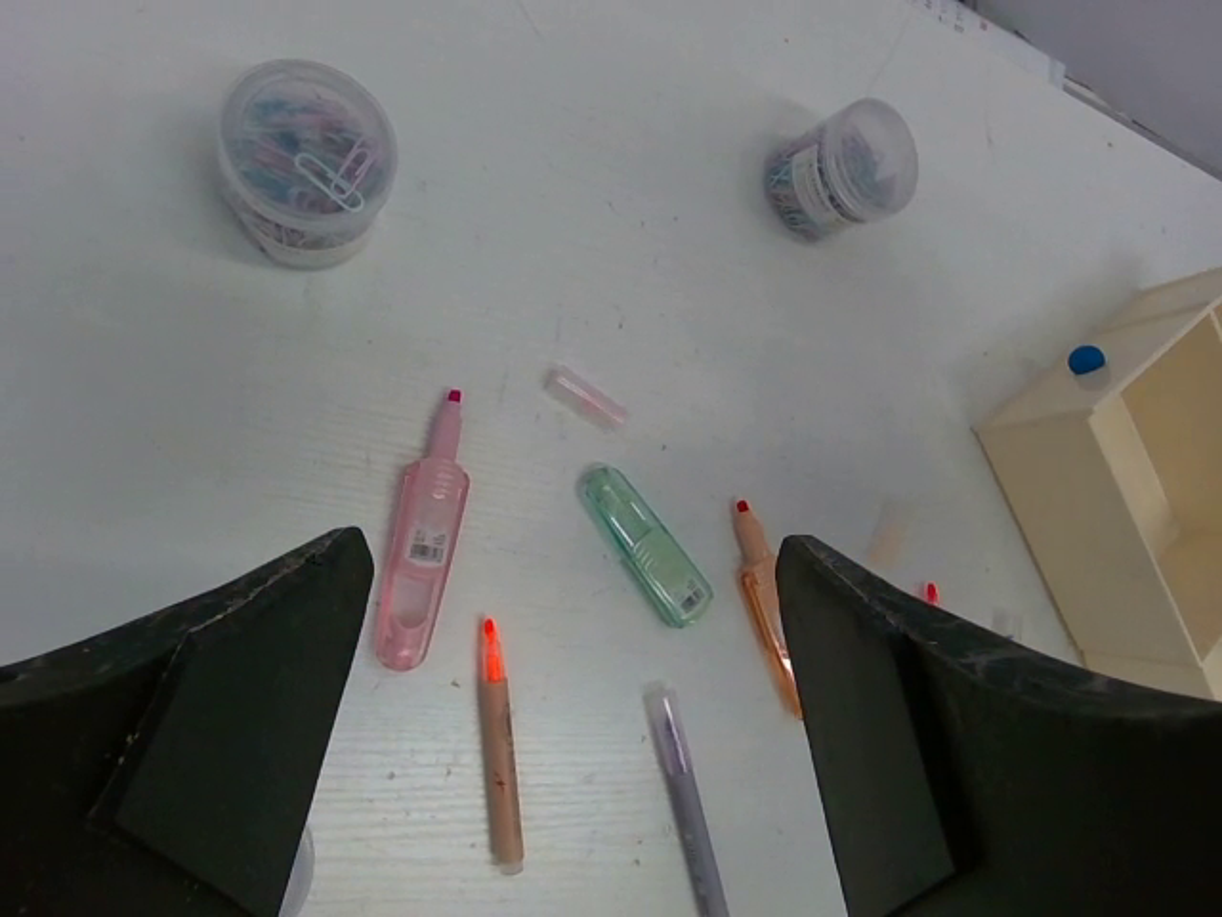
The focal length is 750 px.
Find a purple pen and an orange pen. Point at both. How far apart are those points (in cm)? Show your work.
Purple pen: at (688, 803), depth ~ 35.0 cm
Orange pen: at (499, 747), depth ~ 31.3 cm
Difference in the image plane ~ 9.3 cm
Depth difference = 35.0 - 31.3 = 3.7 cm
Total distance = sqrt(difference in the image plane**2 + depth difference**2) = sqrt(9.3**2 + 3.7**2) = 10.0 cm
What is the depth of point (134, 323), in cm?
27.8
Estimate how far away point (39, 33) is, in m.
0.27
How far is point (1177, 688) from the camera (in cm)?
42.5
